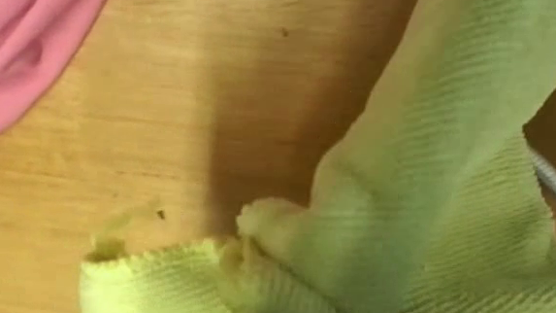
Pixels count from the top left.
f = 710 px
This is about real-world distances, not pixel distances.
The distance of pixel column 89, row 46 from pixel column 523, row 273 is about 19cm.
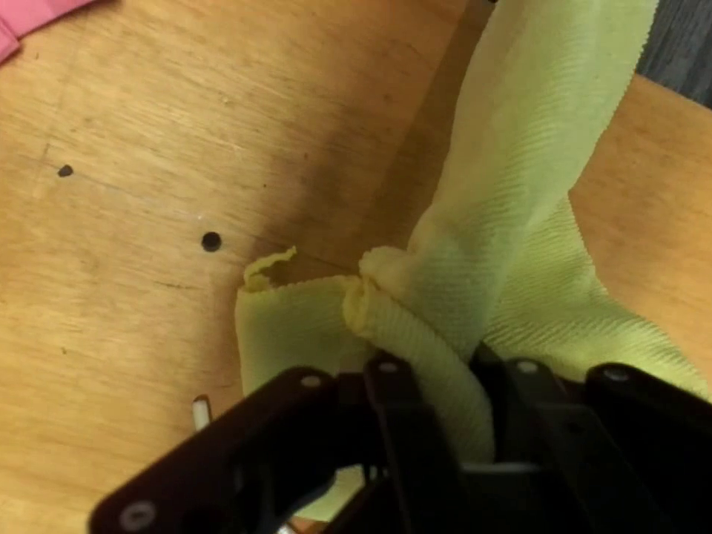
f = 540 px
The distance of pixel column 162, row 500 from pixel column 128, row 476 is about 20cm.
